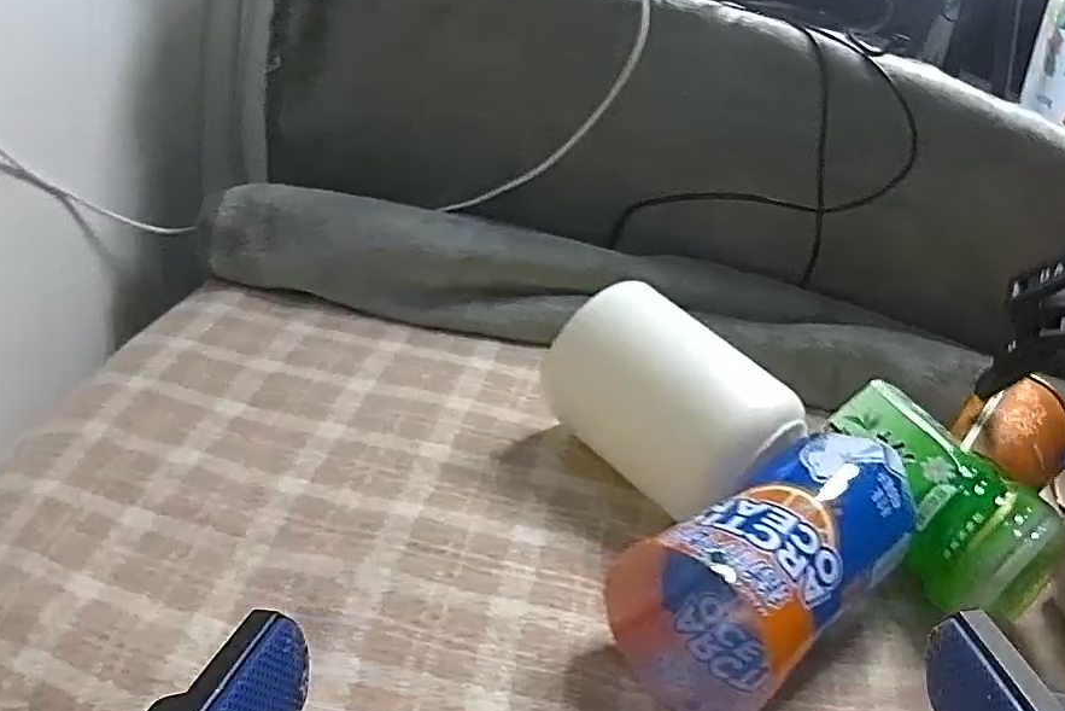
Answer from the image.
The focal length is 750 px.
Operator: Ranking the objects by how close they appear to the image's bottom edge, closest first, does the green bottle at (990, 543) rank above the white bottle at (635, 374)?
Robot: yes
Operator: Hit the green bottle at (990, 543) sideways toward the farthest side edge of the frame. Which way is that, left or right?
Robot: left
Operator: If I tell a helper to swap the white bottle at (635, 374) with the green bottle at (990, 543), in which direction would they carry the green bottle at (990, 543) across the image, left or right?
Robot: left
